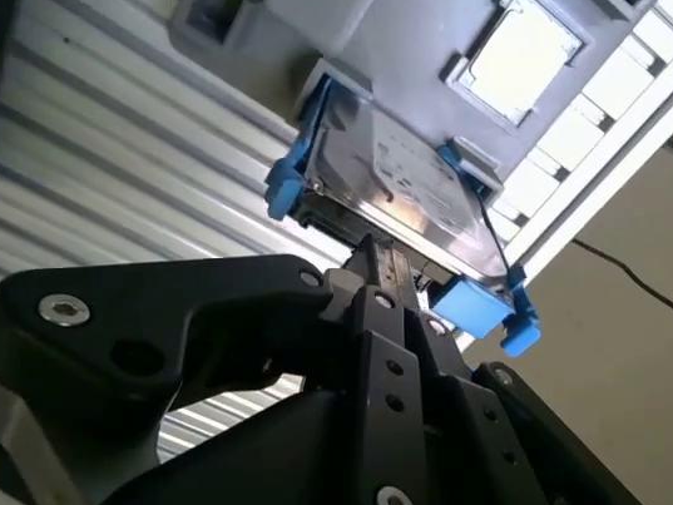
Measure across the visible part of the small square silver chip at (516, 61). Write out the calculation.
Real size ≈ 4.4 cm
Opposite edges: (486, 38), (547, 84)
Apparent size = √((547 - 486)² + (84 - 38)²) = 76 px
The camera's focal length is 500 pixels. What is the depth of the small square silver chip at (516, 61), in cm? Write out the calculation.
Distance = focal length · real size / apparent size = 500 · 4.4 / 76 = 28.9 cm
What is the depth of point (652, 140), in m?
0.319
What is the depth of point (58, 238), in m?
0.358
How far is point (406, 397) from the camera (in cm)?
8.8
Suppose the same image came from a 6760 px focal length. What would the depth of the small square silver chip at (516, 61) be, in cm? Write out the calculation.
Distance = focal length · real size / apparent size = 6760 · 4.4 / 76 = 391.4 cm
